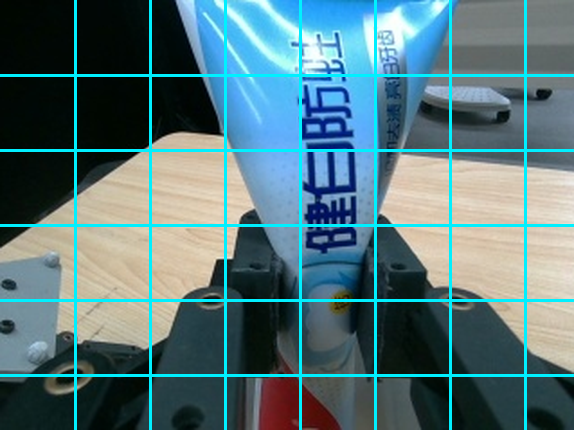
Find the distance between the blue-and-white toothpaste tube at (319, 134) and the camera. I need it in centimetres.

7.3 centimeters

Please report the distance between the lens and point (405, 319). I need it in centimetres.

7.6 centimeters

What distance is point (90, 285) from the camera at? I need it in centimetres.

30.2 centimeters

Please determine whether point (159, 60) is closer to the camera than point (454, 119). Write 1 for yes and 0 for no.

1

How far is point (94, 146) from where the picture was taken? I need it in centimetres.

144.3 centimeters

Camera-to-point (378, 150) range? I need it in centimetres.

7.6 centimeters

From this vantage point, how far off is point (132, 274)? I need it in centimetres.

30.7 centimeters

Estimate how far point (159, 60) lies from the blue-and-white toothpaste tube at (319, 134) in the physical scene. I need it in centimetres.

141.9 centimeters

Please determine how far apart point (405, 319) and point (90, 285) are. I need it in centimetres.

28.8 centimeters

